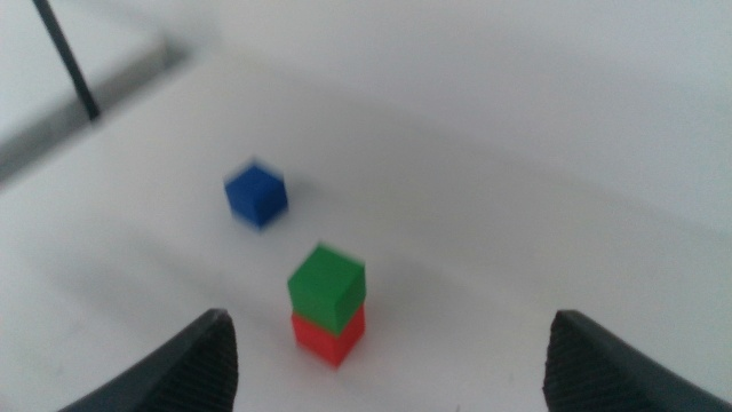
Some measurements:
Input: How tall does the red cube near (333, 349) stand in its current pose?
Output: Approx. 5.7 cm.
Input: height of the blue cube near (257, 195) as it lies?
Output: Approx. 5.6 cm.
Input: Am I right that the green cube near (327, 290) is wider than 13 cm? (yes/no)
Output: No.
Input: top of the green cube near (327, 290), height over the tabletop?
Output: Approx. 11.1 cm.
